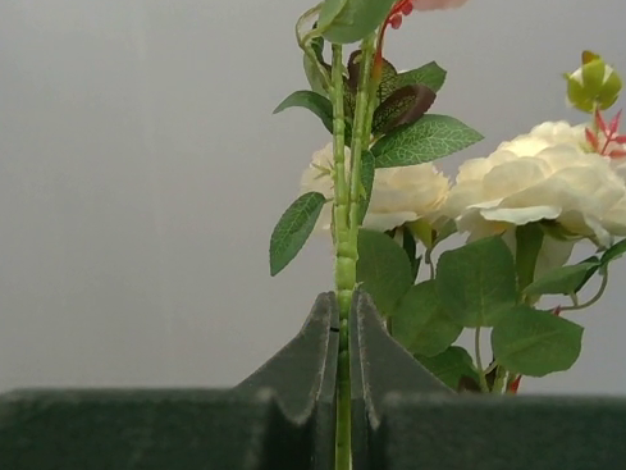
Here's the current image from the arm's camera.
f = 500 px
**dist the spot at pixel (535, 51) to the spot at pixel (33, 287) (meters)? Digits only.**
0.750

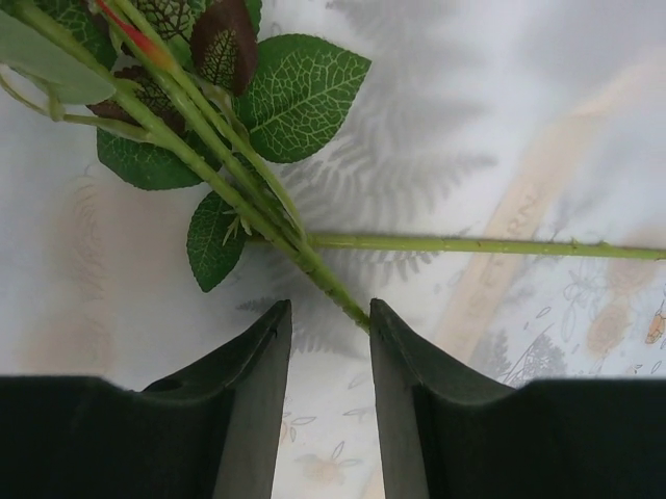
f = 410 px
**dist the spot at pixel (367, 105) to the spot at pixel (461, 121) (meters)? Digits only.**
0.038

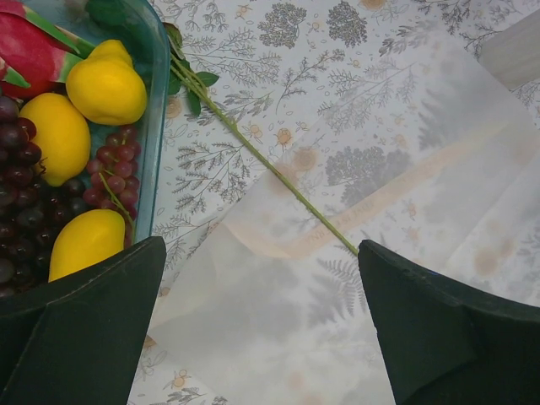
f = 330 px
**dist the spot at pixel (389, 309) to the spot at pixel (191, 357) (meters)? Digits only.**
0.330

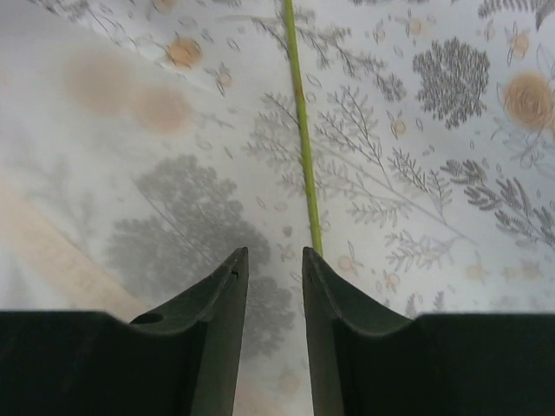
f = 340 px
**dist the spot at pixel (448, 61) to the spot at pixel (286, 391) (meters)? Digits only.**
0.241

